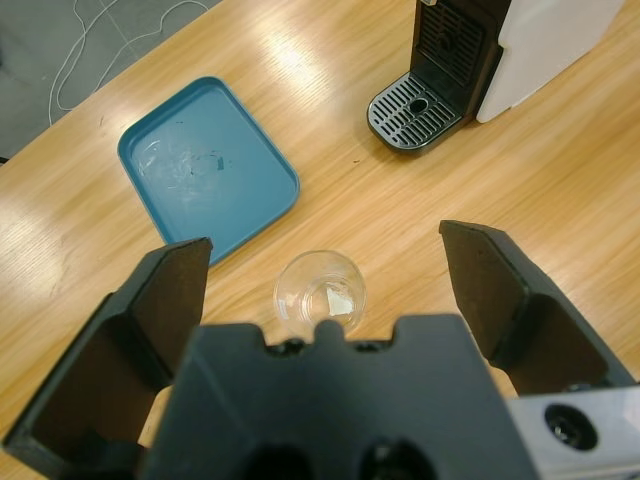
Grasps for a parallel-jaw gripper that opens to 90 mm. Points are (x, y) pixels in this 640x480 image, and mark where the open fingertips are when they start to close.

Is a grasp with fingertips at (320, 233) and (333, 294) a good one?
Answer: Yes

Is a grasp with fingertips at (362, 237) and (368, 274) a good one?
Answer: No

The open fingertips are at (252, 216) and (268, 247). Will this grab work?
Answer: Yes

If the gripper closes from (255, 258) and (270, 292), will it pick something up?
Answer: No

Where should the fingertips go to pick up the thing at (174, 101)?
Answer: [[250, 135], [268, 122]]

